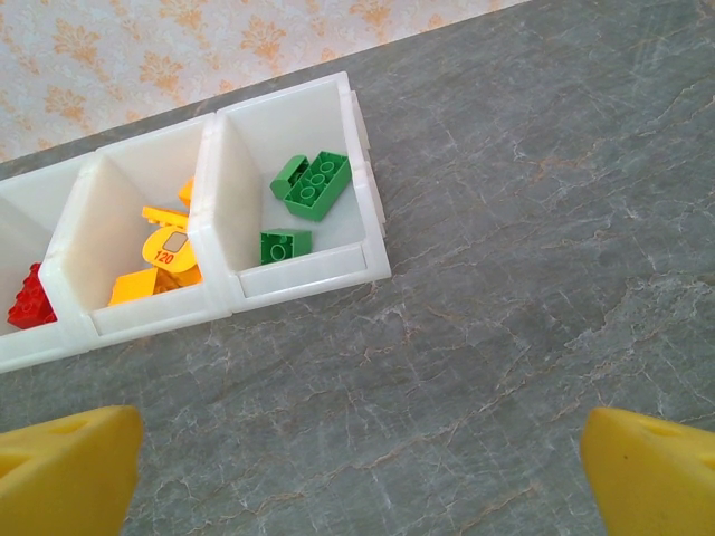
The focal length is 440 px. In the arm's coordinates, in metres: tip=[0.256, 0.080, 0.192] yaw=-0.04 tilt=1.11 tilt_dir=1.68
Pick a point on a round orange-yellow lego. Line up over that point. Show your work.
Round orange-yellow lego: at (165, 252)
Where the gripper would land: (457, 519)
Offset right in the picture ≈ -0.209 m
Offset up in the picture ≈ 0.193 m
Picture right, in the arm's axes = (cos(yaw), sin(yaw)) = (cos(-0.04), sin(-0.04)) = (0.999, -0.040)
Picture up, in the arm's axes = (-sin(yaw), cos(yaw)) = (0.040, 0.999)
Move = offset right × picture right + offset up × picture up = -0.209 × (0.999, -0.040) + 0.193 × (0.040, 0.999) = (-0.201, 0.201) m
Goal = tip + move = (0.256, 0.080) + (-0.201, 0.201) = (0.055, 0.281) m
Length of the move = √((-0.201)² + 0.201²) = 0.284 m
Already lined up (within 0.02 m)? 0.284 ≥ 0.02, so no
